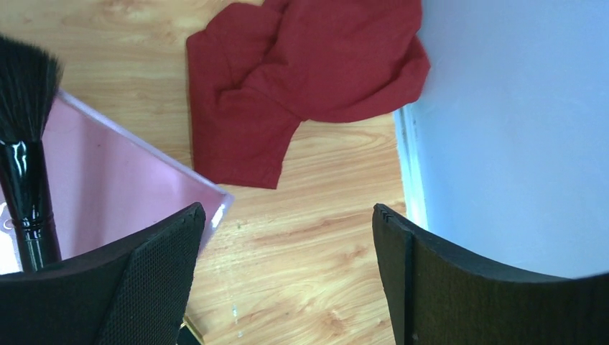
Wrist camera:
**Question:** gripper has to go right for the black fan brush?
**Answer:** nope

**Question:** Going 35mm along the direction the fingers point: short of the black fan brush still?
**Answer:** nope

